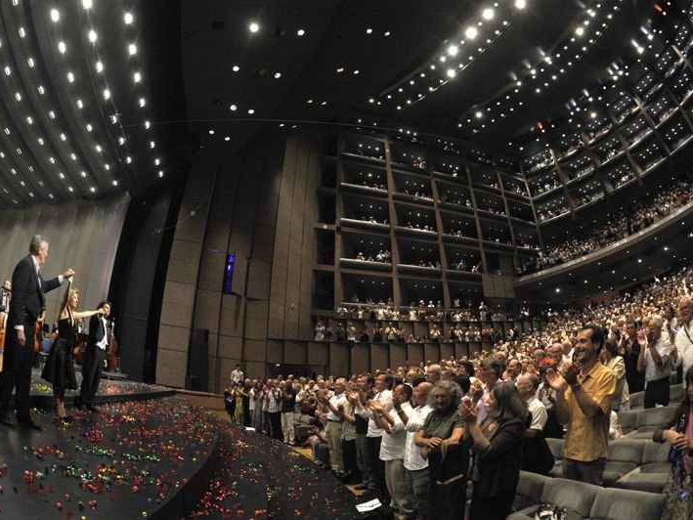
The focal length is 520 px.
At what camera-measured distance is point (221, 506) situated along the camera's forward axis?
327 cm

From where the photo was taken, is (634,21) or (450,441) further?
(634,21)

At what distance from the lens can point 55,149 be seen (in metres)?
12.5

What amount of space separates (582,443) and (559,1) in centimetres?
2004

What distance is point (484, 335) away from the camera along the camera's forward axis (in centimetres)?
2161

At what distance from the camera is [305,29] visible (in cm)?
1209

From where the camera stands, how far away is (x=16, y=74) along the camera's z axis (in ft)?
33.0

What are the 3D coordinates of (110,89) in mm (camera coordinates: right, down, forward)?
(-4995, -3617, 11070)

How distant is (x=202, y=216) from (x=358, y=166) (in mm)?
9380

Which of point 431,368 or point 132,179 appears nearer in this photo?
point 431,368

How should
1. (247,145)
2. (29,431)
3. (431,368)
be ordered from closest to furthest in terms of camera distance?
(29,431), (431,368), (247,145)

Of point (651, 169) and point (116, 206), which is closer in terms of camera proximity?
point (116, 206)

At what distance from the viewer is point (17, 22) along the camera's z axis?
8964 mm

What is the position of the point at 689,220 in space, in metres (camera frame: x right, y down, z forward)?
(13.22, -1.53, 20.02)

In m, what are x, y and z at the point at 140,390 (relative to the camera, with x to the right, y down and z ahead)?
(-3.40, 2.15, 8.61)

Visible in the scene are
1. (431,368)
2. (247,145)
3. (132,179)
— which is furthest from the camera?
(247,145)

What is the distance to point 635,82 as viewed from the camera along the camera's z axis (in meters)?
25.0

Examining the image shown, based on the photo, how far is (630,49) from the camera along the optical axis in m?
23.2

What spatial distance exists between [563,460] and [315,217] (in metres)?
18.6

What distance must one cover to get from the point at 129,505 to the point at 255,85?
12336 mm

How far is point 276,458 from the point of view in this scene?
6.84 metres

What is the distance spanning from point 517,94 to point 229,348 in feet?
57.9

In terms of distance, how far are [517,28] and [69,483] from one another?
21.5m
